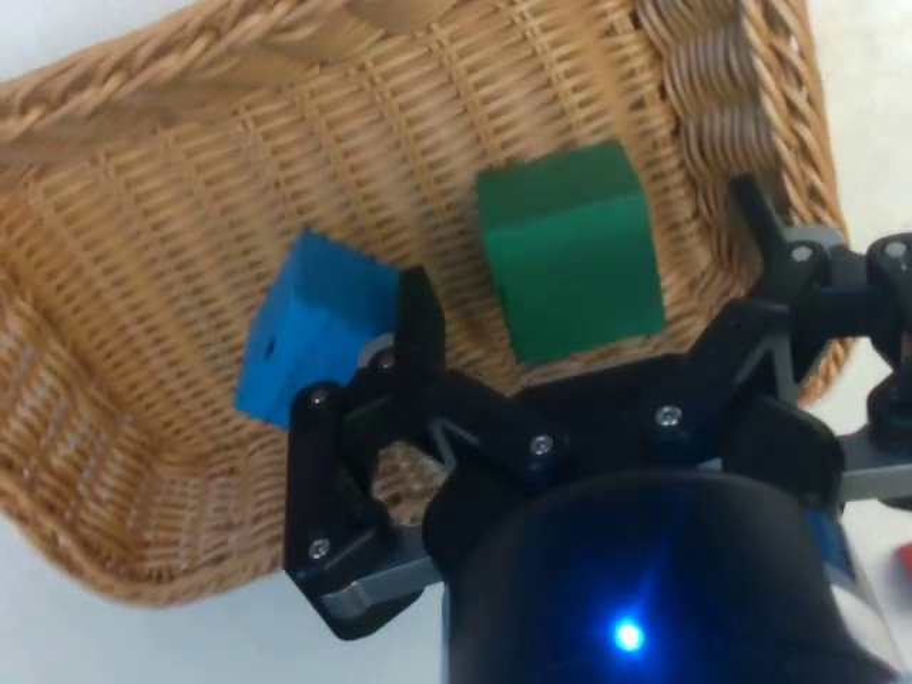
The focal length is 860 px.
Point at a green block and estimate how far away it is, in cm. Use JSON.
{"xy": [570, 250], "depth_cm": 26.0}
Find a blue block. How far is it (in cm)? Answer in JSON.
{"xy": [311, 328], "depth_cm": 27.3}
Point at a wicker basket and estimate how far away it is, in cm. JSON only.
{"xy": [130, 187], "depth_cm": 30.4}
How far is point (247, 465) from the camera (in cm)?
36.1
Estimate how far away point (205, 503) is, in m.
0.356
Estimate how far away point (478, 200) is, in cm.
28.1
